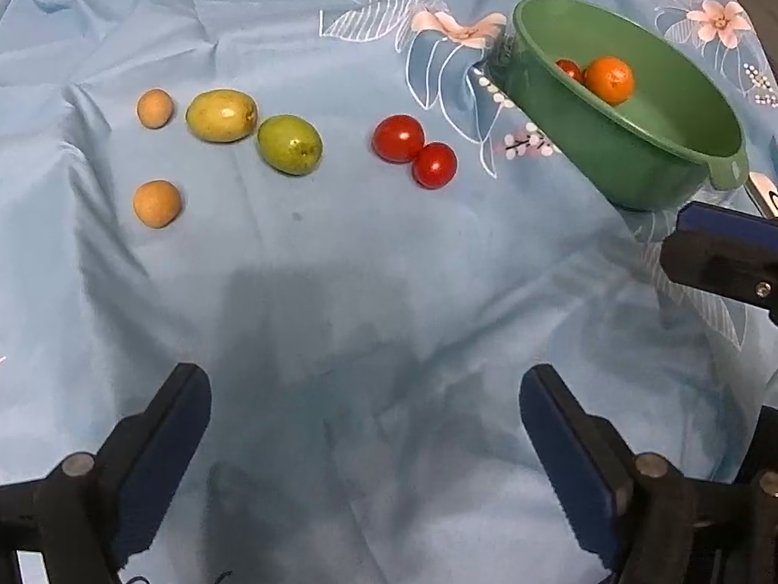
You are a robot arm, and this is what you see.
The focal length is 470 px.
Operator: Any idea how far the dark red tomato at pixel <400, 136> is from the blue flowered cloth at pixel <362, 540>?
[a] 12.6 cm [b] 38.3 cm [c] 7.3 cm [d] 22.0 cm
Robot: [d]
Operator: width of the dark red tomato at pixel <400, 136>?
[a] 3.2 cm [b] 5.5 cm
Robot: [a]
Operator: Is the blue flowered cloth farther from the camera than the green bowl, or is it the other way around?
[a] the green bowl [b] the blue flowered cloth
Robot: [a]
